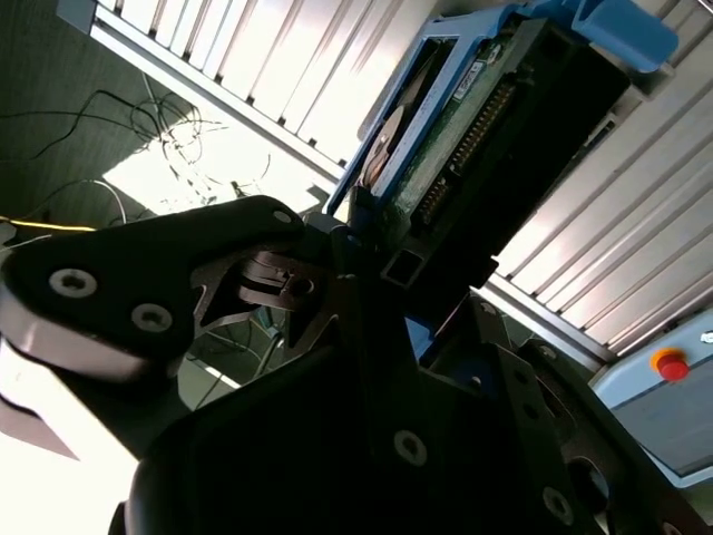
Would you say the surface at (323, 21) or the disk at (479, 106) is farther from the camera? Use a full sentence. Checking the surface at (323, 21) against the disk at (479, 106), the farther from the camera turns out to be the surface at (323, 21).
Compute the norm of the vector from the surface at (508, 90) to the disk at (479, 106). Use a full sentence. The direct distance between the surface at (508, 90) and the disk at (479, 106) works out to 0.8cm.
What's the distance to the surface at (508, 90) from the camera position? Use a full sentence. The surface at (508, 90) has a depth from the camera of 10.3cm.
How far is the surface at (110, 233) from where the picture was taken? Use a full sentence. The camera sees the surface at (110, 233) at a depth of 8.0cm.
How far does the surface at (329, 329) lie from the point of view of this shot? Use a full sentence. The distance from the camera to the surface at (329, 329) comes out to 9.8cm.
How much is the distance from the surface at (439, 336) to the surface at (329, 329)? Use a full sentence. The distance of the surface at (439, 336) from the surface at (329, 329) is about 4.1cm.
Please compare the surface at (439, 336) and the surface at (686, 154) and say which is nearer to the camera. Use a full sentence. From the camera's viewpoint, the closer of the surface at (439, 336) and the surface at (686, 154) is the surface at (439, 336).
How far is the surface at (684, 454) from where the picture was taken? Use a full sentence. Along the camera's viewing axis, the surface at (684, 454) is 57.7cm out.
